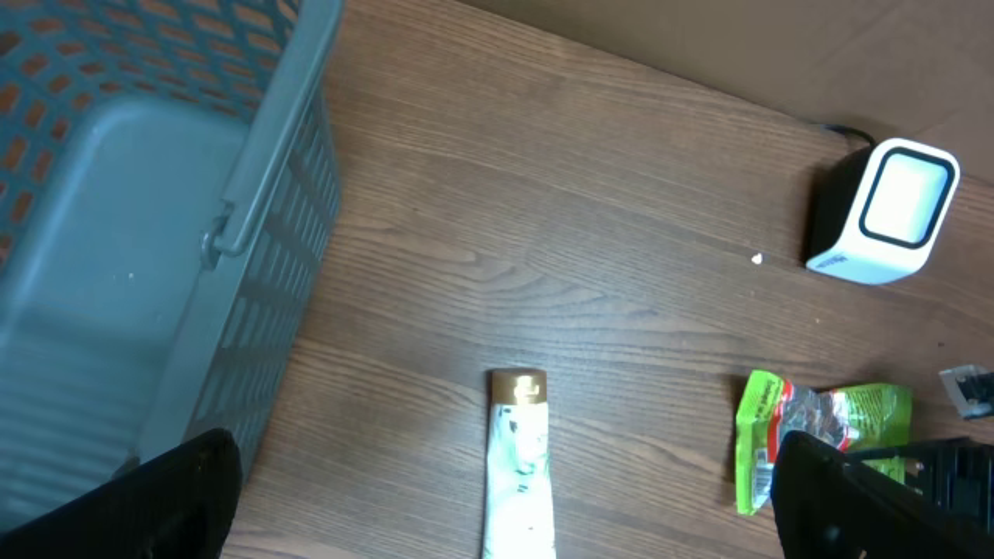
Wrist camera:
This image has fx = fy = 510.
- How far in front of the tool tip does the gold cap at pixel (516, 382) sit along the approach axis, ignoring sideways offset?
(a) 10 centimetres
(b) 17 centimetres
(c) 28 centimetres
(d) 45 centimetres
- (c)
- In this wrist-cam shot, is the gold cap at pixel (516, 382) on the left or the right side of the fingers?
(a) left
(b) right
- (b)
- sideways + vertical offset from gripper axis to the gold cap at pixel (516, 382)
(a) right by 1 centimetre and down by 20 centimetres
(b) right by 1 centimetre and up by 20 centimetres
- (a)
